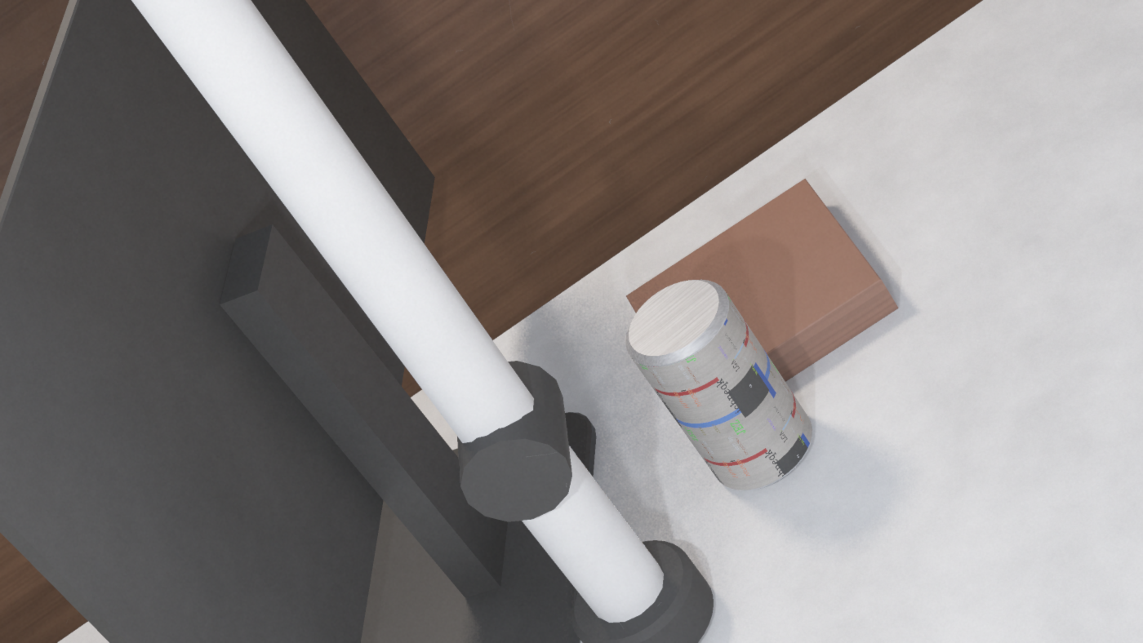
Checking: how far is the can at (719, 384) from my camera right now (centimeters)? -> 146
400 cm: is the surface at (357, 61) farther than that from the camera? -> No
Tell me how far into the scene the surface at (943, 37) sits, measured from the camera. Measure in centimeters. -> 174
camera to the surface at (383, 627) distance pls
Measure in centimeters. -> 159
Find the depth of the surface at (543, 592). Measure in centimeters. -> 154
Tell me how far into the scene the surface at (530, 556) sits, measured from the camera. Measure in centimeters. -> 156
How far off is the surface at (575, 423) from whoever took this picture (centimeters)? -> 163
